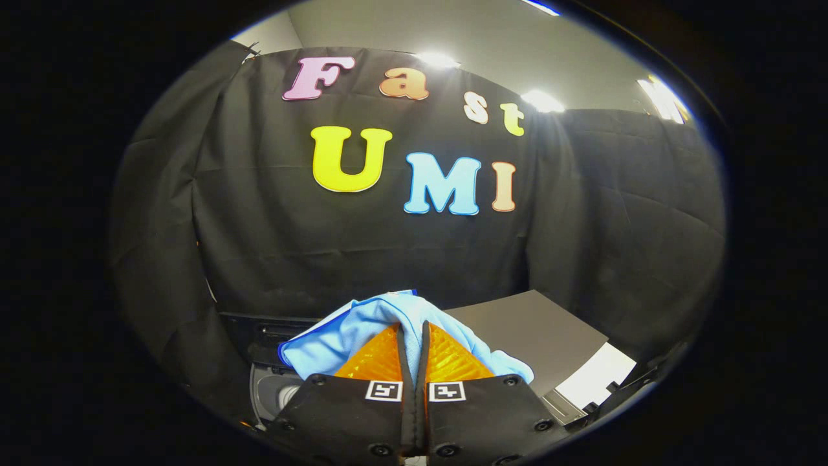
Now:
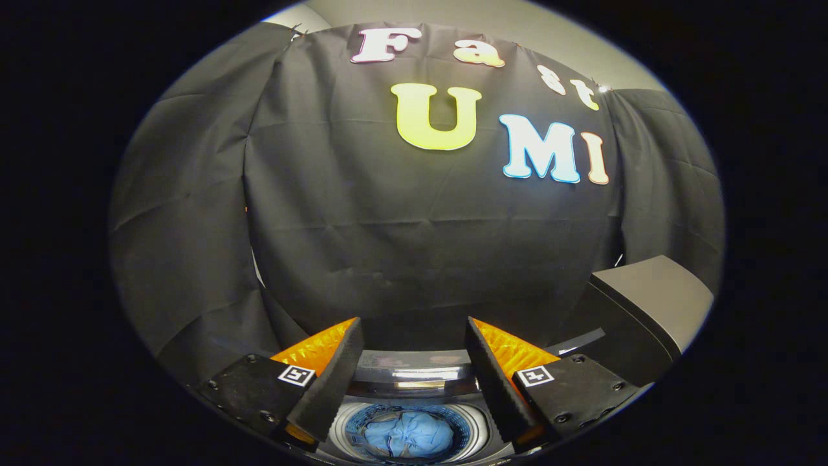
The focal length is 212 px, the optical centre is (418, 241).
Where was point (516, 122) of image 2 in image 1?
[421, 161]
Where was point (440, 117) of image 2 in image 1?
[351, 160]
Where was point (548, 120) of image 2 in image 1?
[455, 156]
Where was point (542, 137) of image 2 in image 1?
[445, 174]
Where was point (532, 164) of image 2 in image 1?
[431, 200]
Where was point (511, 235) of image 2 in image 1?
[408, 261]
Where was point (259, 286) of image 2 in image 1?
[214, 304]
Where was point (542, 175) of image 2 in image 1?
[440, 209]
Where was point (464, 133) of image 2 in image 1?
[370, 175]
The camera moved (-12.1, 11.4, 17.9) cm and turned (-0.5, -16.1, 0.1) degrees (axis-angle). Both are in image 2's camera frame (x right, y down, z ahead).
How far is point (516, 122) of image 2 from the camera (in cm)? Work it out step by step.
Match in image 1: (421, 161)
Lens distortion: too large to triangulate
Estimated depth ~ 60.9 cm
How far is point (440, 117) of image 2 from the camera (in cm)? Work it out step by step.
Match in image 1: (351, 160)
Lens distortion: too large to triangulate
Estimated depth ~ 59.3 cm
